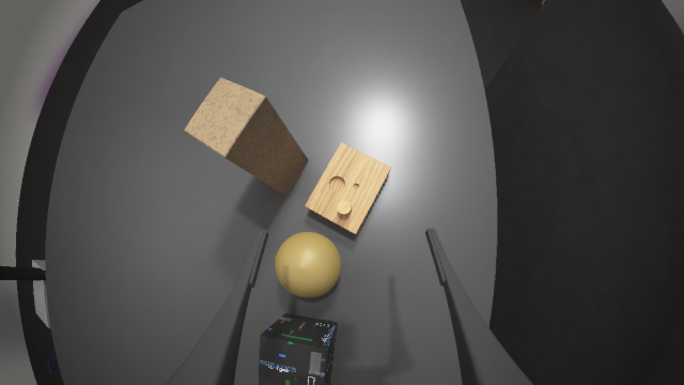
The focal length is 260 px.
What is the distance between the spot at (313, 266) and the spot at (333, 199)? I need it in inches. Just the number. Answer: 3.0
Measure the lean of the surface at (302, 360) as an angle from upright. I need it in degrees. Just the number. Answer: 90
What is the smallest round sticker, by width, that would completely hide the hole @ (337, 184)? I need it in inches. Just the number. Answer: 0.7
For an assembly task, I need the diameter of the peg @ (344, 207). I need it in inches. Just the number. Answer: 0.5
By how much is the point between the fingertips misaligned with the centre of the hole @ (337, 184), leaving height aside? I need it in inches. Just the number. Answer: 2.2
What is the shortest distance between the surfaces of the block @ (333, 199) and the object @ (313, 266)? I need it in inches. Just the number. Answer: 0.7
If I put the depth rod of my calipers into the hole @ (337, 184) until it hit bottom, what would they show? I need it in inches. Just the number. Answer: 0.2
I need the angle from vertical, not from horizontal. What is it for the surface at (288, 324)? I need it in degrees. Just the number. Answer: 0
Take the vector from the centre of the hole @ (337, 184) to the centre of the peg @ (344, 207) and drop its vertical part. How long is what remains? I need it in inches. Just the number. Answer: 1.1
